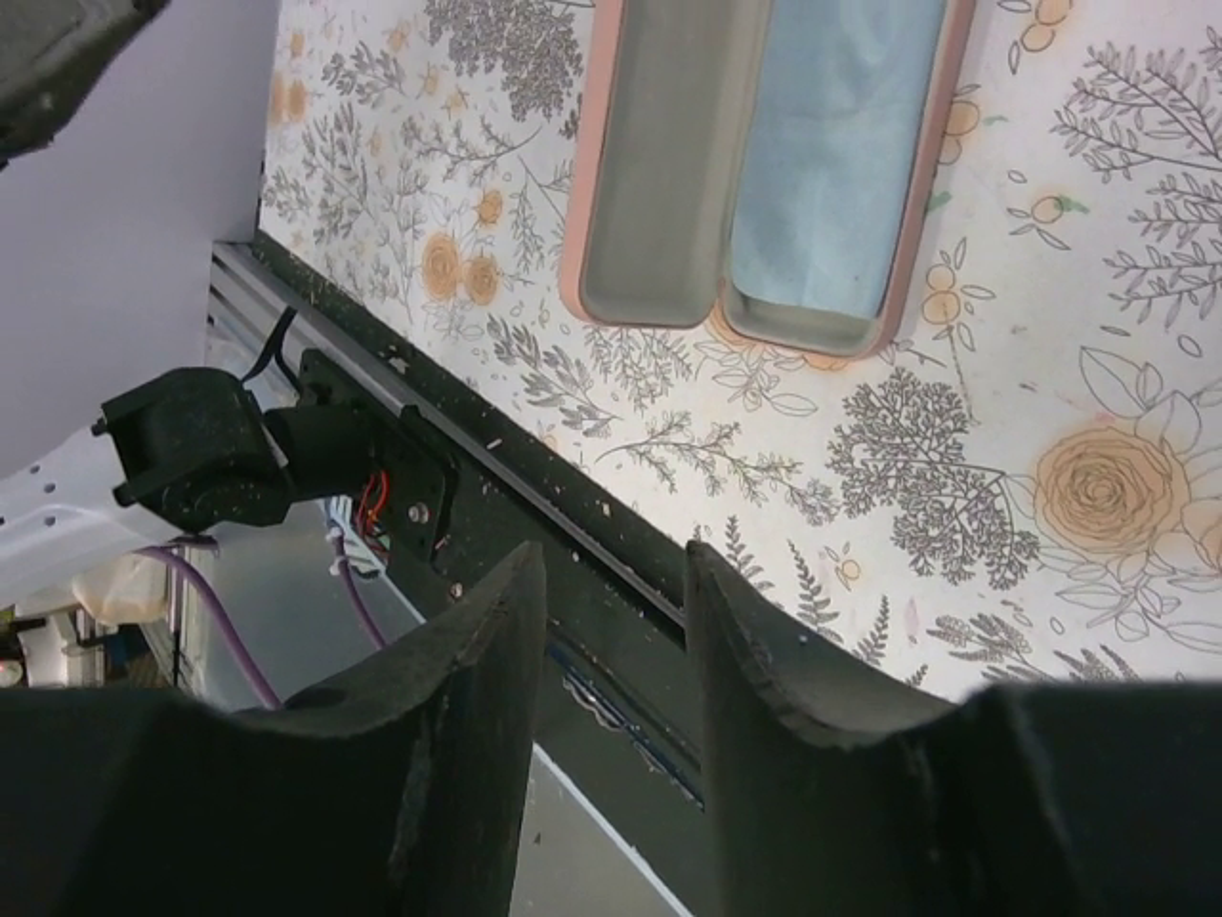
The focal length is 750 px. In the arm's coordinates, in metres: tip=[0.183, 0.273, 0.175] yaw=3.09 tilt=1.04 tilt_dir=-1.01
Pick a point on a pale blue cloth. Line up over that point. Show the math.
Pale blue cloth: pixel (846, 62)
Spot straight below the gripper: (932, 489)
Gap right in the picture ≈ -0.030 m
Gap up in the picture ≈ 0.153 m
Picture right, in the arm's axes = (cos(yaw), sin(yaw)) = (cos(3.09), sin(3.09)) = (-0.999, 0.052)
Picture up, in the arm's axes = (-sin(yaw), cos(yaw)) = (-0.052, -0.999)
Move = gap right × picture right + gap up × picture up = -0.030 × (-0.999, 0.052) + 0.153 × (-0.052, -0.999) = (0.022, -0.154) m
New position = tip + move = (0.183, 0.273) + (0.022, -0.154) = (0.205, 0.119) m
Length of the move = √(0.022² + (-0.154)²) = 0.156 m
Already lined up (within 0.02 m)? 0.156 ≥ 0.02, so no
